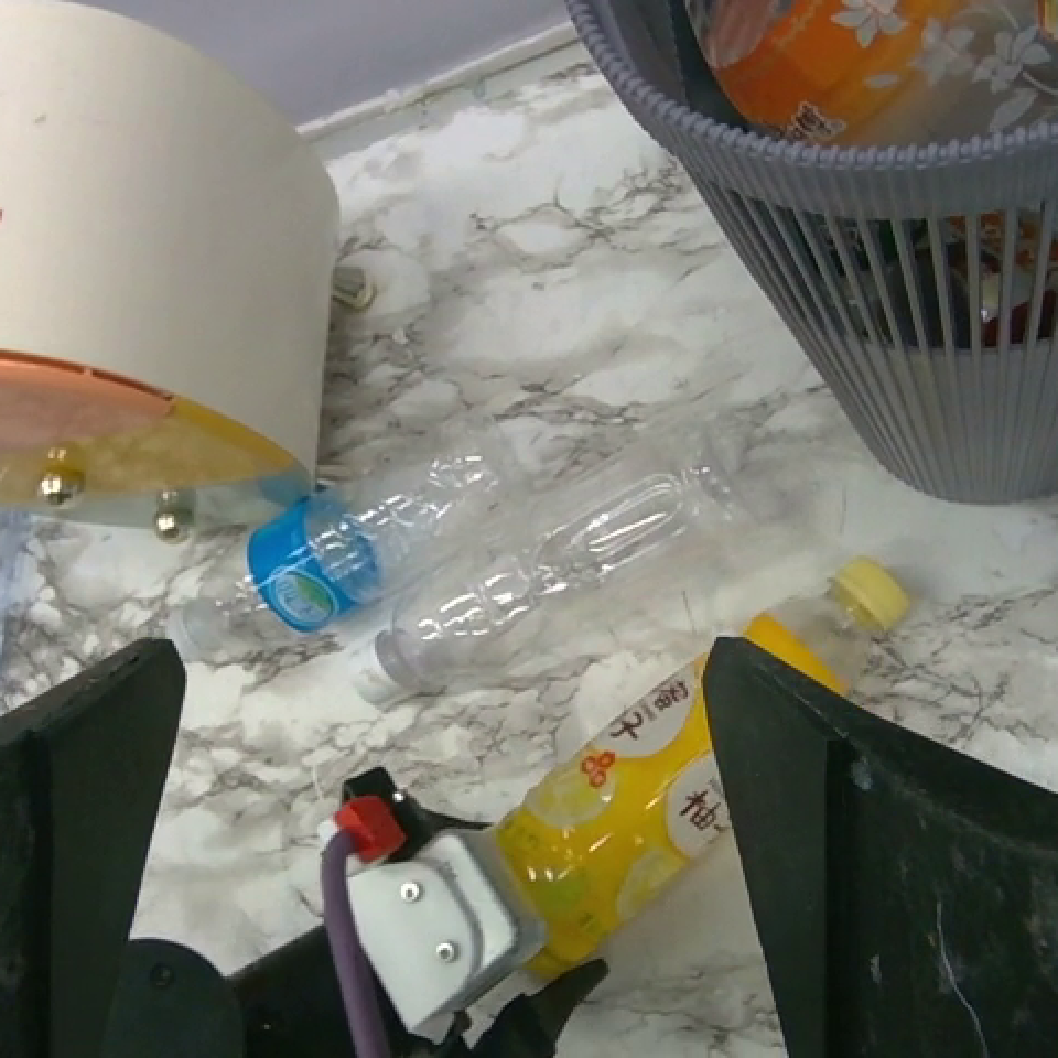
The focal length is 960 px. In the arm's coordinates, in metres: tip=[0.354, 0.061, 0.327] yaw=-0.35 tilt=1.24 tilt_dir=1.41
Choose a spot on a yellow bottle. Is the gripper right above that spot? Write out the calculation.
Yellow bottle: at (620, 816)
Spot straight below the gripper: (801, 770)
Gap right in the picture ~ -0.056 m
Gap up in the picture ~ -0.019 m
Picture right, in the arm's axes = (cos(yaw), sin(yaw)) = (cos(-0.35), sin(-0.35)) = (0.939, -0.343)
Picture up, in the arm's axes = (-sin(yaw), cos(yaw)) = (0.343, 0.939)
Move = gap right * picture right + gap up * picture up = -0.056 * (0.939, -0.343) + (-0.019) * (0.343, 0.939) = (-0.059, 0.001) m
Target = tip + move = (0.354, 0.061) + (-0.059, 0.001) = (0.295, 0.062) m
Distance to move = sqrt((-0.059)**2 + 0.001**2) = 0.059 m
Lined up (within 0.02 m)? 0.059 >= 0.02, so no
